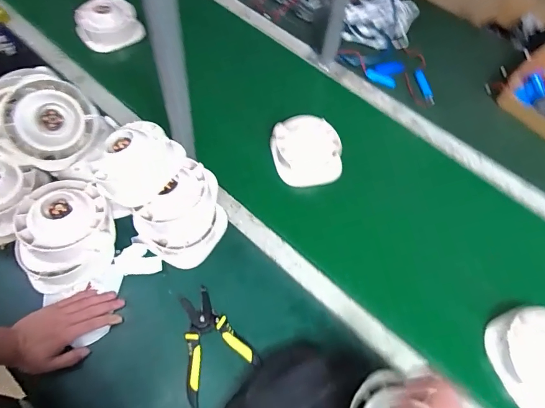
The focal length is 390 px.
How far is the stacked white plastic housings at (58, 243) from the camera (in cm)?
64.7
